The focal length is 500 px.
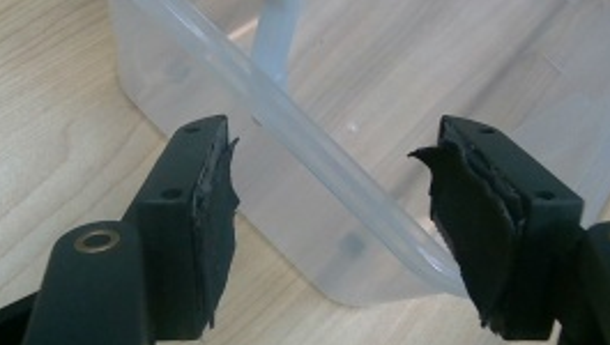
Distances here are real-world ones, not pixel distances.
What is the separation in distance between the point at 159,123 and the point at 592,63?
0.281m

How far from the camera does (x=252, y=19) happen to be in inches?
10.44

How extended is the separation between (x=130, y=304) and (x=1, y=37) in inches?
8.46

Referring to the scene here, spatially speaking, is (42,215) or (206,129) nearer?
(206,129)

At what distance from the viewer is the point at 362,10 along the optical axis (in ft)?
0.947

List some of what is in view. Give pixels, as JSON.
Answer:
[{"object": "box", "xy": [362, 152]}]

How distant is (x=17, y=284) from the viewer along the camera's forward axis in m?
0.194

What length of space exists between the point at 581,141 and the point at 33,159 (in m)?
0.221

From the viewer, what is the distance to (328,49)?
0.273m

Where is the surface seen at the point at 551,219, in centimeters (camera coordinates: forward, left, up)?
(7.8, -3.8, -0.7)

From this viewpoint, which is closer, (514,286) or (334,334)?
(514,286)

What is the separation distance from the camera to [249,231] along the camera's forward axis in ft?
0.747

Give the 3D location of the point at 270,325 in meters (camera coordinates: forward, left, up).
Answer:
(0.216, 0.015, -0.066)

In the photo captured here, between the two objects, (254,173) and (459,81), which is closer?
(254,173)

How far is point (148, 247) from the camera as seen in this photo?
79 mm

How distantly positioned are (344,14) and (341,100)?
55 mm

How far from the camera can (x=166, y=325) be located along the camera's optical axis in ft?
0.274

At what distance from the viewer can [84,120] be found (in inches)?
8.75
